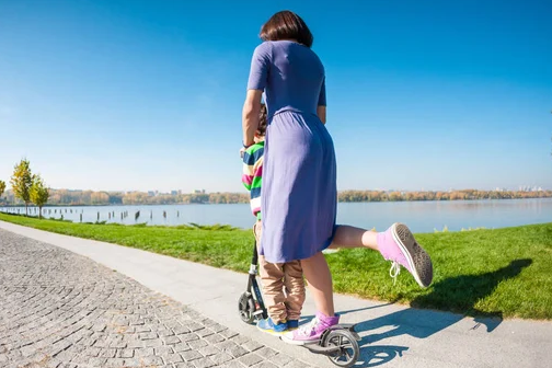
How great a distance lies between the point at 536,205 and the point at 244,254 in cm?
3547

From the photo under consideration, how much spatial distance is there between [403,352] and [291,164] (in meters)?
1.57

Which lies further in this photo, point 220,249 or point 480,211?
point 480,211

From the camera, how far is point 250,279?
2763 millimetres

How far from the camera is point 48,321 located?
2932mm

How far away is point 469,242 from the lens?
616 centimetres

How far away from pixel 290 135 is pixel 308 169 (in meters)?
0.25

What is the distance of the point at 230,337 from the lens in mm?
2568

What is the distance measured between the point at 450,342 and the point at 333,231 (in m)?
1.22

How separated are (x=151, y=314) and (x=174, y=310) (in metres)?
0.23

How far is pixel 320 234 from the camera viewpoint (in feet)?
7.02

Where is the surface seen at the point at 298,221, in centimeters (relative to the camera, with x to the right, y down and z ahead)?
(14, 24, 204)

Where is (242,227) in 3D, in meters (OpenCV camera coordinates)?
(-3.22, 4.16, 30.40)

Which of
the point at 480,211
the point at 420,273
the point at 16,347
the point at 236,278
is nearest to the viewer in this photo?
the point at 420,273

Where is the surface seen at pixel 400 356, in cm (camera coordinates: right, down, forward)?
(87, 120, 219)

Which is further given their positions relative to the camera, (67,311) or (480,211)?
(480,211)

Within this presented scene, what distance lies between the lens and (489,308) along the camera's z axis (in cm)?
286

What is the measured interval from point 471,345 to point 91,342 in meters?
2.89

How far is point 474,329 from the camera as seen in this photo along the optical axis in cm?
254

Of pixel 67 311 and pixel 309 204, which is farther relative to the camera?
pixel 67 311

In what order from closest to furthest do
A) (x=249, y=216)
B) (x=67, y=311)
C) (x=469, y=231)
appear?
(x=67, y=311) < (x=469, y=231) < (x=249, y=216)

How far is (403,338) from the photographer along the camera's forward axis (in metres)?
2.45

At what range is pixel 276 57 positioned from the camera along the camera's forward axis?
2165mm
